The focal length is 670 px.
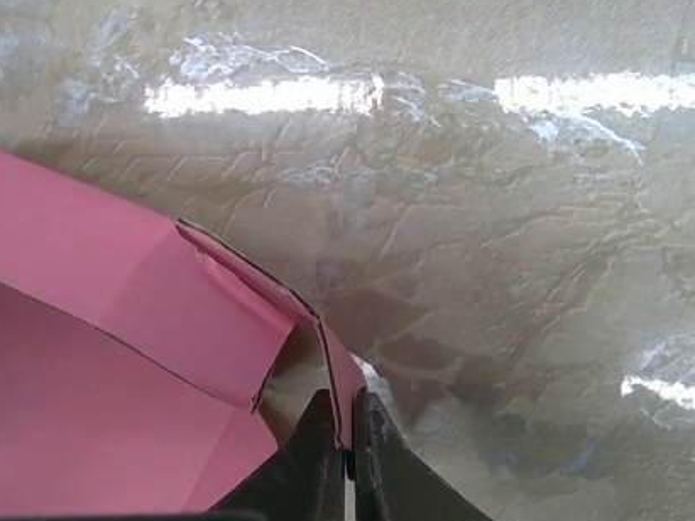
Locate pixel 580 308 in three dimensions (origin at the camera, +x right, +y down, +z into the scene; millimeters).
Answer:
(58, 12, 165)

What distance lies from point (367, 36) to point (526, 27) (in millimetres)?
40

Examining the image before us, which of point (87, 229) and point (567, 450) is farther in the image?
point (567, 450)

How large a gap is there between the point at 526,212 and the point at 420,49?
4.9cm

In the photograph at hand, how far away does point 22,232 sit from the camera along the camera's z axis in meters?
0.116

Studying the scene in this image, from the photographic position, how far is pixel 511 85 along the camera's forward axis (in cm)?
16.7

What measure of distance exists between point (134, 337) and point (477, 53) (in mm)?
109

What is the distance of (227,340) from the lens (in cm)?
13.2

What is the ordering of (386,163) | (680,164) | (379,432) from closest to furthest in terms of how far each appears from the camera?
(379,432) → (680,164) → (386,163)

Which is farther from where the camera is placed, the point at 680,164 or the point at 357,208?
the point at 357,208

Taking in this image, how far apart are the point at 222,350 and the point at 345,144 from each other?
74 millimetres

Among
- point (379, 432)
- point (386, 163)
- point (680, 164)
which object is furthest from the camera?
point (386, 163)

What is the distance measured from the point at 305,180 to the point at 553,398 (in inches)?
3.48

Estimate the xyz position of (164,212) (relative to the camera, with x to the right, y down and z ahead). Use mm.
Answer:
(-55, -14, 202)

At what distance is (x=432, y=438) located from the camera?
0.180 metres

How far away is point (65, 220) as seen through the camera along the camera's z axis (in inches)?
4.60

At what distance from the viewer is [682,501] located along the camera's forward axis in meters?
0.160

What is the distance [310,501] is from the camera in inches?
3.22

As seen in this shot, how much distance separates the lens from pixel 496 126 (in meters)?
0.169

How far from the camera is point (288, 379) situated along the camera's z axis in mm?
192

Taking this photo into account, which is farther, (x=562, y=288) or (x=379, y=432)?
(x=562, y=288)

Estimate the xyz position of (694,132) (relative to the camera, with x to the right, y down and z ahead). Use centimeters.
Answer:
(8.0, -2.9, 15.4)

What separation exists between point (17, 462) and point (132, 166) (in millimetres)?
96
